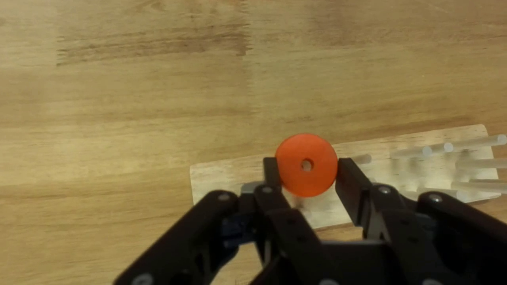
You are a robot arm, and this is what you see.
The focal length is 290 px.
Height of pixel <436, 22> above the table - 0 centimeters
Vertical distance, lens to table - 20 centimeters
